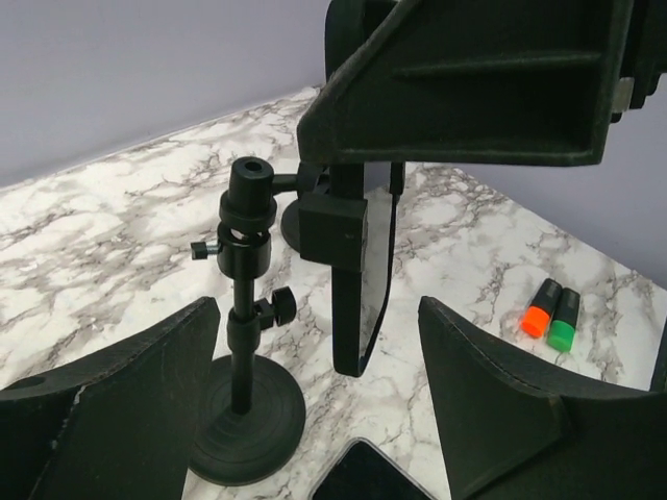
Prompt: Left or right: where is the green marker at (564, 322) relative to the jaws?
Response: right

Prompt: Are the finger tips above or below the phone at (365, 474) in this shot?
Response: Above.

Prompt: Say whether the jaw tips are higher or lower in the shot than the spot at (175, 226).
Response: Lower.

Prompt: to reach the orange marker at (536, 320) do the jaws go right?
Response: Yes.

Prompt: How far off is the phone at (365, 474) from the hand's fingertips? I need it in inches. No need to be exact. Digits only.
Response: 10

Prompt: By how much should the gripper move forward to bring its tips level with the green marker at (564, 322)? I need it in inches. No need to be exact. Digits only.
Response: 7

